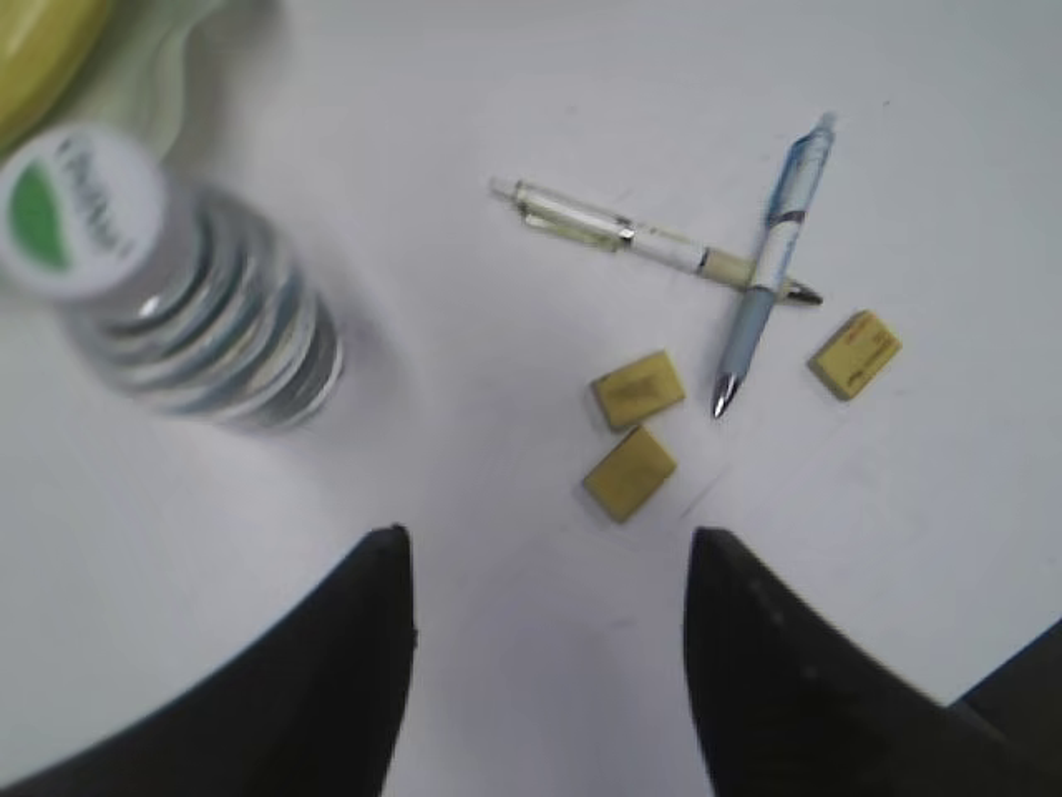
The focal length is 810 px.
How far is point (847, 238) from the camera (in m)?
0.35
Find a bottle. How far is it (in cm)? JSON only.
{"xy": [183, 298], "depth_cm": 17.6}
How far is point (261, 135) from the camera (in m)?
0.33
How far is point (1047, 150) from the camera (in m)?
0.36
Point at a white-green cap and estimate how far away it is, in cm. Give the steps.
Location: (97, 231)
Edges: (97, 125), (97, 304)
Apparent size = 304 − 125 = 179 px
Actual size ≈ 3.3 cm
Distance from the camera = focal length × actual size / apparent size = 810 × 3.3 / 179 = 14.9 cm
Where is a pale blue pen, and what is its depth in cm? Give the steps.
Location: (794, 191)
Edges: (715, 415), (820, 120)
Apparent size = √((820 − 715)² + (415 − 120)²) = 313 px
Actual size ≈ 13.8 cm
Distance from the camera = focal length × actual size / apparent size = 810 × 13.8 / 313 = 35.7 cm
